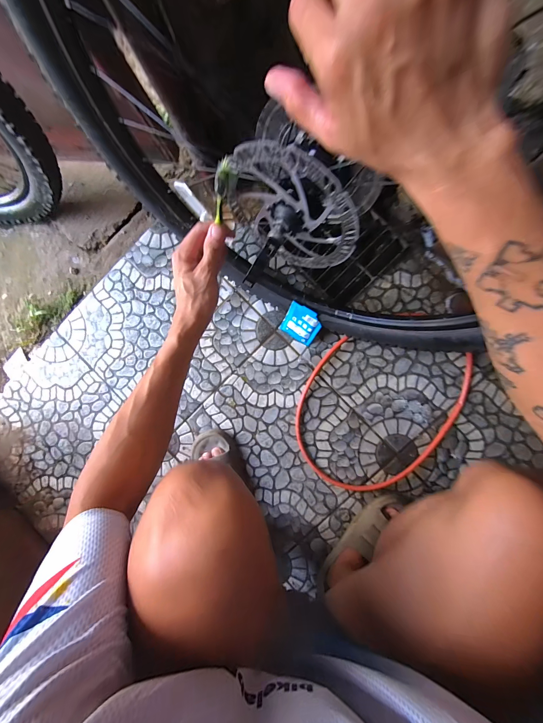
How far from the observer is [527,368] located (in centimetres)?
19.4

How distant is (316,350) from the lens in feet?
2.129

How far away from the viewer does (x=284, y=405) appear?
662 mm

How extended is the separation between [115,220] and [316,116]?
723 millimetres

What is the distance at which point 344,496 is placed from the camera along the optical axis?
64.7cm

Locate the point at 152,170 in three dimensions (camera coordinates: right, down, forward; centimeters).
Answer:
(-19.1, -30.8, 43.8)

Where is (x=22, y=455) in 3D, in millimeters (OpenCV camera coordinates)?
(-672, 254, 733)

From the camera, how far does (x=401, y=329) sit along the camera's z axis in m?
0.475

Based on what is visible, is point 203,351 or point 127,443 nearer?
point 127,443

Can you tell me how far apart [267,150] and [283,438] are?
567mm

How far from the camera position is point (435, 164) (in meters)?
0.171

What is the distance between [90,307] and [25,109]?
38.0cm

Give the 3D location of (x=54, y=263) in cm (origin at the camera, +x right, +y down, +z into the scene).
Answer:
(-59.8, -27.1, 74.8)

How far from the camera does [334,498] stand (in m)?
0.648

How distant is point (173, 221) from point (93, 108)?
176 mm

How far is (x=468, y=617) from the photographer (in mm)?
267

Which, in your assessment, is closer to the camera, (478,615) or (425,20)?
(425,20)

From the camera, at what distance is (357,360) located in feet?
2.104

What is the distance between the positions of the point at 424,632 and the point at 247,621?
0.668 ft

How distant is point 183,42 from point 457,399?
801 millimetres

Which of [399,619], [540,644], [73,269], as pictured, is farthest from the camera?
[73,269]

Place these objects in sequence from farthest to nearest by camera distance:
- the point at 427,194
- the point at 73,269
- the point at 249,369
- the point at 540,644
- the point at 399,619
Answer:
the point at 73,269 > the point at 249,369 > the point at 399,619 > the point at 540,644 > the point at 427,194

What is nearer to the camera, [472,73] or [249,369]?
[472,73]
